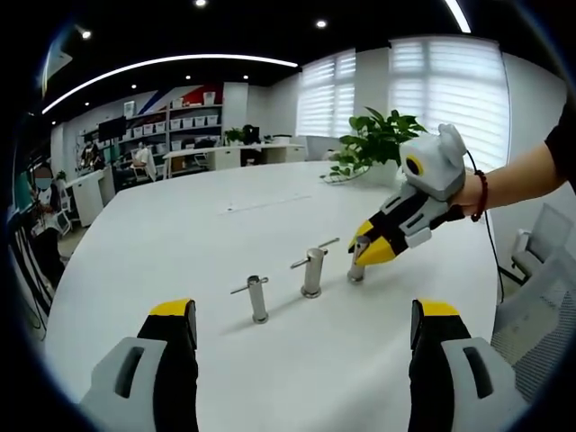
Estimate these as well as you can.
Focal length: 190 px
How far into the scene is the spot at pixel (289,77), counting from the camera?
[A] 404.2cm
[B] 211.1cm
A

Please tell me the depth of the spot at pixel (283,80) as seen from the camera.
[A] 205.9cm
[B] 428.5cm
B

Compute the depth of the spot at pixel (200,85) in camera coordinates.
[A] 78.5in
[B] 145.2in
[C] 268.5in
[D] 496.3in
B

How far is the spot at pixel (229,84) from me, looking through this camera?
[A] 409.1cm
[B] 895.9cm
A

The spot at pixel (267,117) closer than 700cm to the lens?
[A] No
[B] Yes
B

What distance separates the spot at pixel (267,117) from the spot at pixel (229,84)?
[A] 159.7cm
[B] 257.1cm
A

